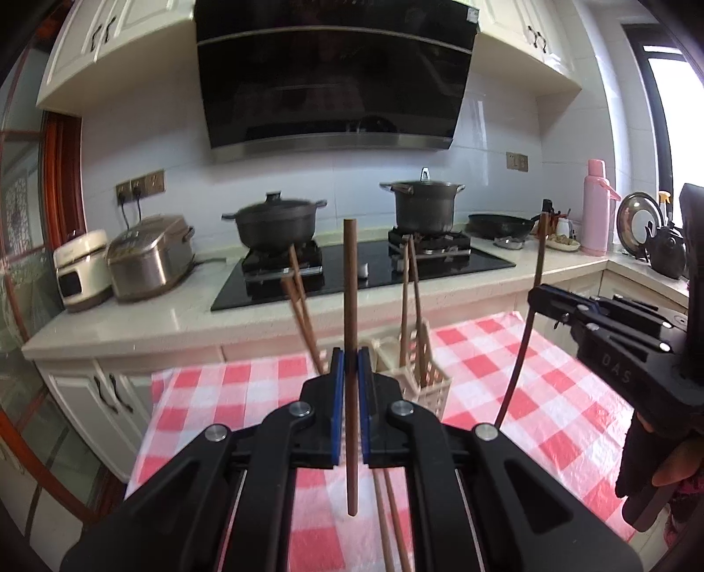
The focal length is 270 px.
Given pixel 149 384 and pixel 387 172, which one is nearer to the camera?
pixel 149 384

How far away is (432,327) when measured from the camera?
59.1cm

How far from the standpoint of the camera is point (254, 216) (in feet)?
2.082

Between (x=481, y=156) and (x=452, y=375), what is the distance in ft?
3.656

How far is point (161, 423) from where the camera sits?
343mm

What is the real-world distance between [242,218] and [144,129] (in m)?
0.732

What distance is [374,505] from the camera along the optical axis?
0.773 feet

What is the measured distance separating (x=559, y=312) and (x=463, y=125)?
4.056 ft

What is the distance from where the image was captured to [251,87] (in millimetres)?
625

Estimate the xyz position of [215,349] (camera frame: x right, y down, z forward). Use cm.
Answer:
(-27.7, 12.3, 49.9)

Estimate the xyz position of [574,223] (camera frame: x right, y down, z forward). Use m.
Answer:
(1.077, -0.317, 0.954)

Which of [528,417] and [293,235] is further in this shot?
[293,235]

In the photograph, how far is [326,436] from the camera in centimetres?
7.3

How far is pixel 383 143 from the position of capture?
2.943 feet

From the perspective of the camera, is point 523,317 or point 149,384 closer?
point 149,384

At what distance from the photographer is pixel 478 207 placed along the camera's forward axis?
1.178 m

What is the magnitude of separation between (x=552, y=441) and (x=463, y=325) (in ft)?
1.182

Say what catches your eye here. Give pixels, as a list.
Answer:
- white holder (423, 383)
